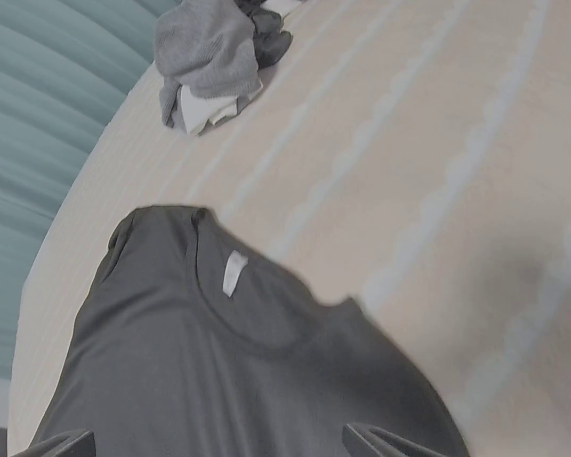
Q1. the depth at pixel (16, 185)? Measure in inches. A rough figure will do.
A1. 40 inches

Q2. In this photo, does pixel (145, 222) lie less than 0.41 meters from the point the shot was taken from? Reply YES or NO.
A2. YES

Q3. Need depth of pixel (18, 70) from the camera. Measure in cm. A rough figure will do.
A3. 83 centimeters

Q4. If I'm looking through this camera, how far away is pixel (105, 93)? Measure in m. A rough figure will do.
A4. 1.13 meters

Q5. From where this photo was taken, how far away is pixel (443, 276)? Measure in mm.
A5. 146 millimeters

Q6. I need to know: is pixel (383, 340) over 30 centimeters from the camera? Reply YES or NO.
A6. NO

